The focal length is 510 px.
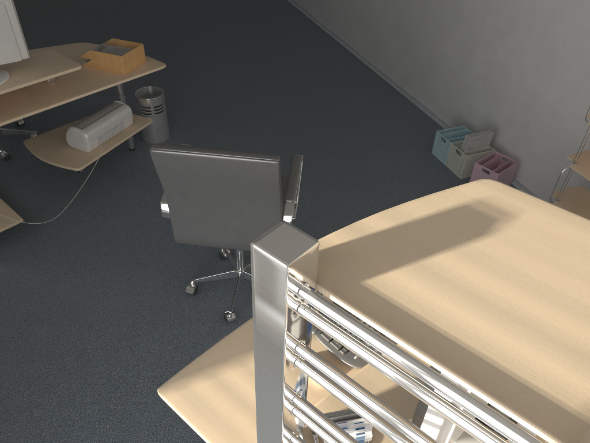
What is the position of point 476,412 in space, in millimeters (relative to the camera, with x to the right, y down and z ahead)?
(222, 233, 626)

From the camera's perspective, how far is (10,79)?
265 centimetres

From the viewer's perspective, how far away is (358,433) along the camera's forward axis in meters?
1.12

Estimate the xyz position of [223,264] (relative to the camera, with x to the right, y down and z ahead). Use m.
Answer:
(-0.41, 0.25, 2.92)

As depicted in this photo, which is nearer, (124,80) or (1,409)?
(1,409)

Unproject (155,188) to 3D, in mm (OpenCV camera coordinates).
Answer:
(-942, -224, 3459)

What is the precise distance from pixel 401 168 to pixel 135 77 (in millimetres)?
1922

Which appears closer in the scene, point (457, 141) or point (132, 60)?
point (132, 60)

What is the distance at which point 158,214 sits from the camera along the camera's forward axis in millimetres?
3241

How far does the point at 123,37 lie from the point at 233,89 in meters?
1.77

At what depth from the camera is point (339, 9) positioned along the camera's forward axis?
5529 millimetres

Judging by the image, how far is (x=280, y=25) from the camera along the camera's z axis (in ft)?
19.7

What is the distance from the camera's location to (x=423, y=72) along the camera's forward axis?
172 inches

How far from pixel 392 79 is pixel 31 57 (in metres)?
3.14

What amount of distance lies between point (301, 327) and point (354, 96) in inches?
159

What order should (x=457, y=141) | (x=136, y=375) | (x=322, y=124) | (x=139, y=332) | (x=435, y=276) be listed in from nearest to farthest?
(x=435, y=276)
(x=136, y=375)
(x=139, y=332)
(x=457, y=141)
(x=322, y=124)

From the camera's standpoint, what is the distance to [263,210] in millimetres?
2113

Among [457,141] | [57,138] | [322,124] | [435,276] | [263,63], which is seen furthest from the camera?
[263,63]

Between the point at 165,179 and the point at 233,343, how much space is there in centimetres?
76

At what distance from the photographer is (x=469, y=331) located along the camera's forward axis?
29.2 inches

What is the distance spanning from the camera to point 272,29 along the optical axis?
5.89m

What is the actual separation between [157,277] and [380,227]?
7.00 ft

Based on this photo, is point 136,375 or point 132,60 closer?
point 136,375
